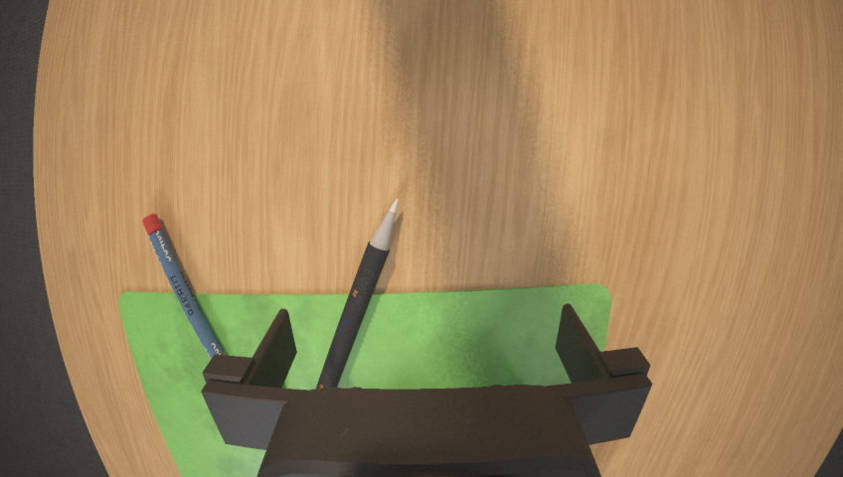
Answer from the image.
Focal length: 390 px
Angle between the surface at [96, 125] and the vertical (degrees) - 90 degrees
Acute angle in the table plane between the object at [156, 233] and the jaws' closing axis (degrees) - 69 degrees
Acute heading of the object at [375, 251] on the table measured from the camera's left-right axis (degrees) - 68 degrees
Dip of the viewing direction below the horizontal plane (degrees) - 77 degrees
